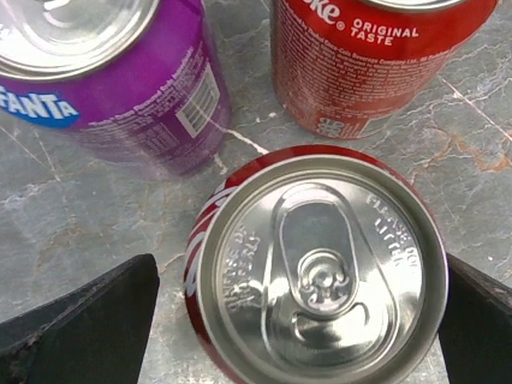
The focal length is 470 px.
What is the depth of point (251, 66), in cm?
22.0
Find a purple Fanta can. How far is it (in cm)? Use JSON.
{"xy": [76, 39], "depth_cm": 10.5}
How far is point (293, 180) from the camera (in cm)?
10.3
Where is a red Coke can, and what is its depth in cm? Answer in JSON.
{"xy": [388, 25], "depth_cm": 11.3}
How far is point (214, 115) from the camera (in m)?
0.171
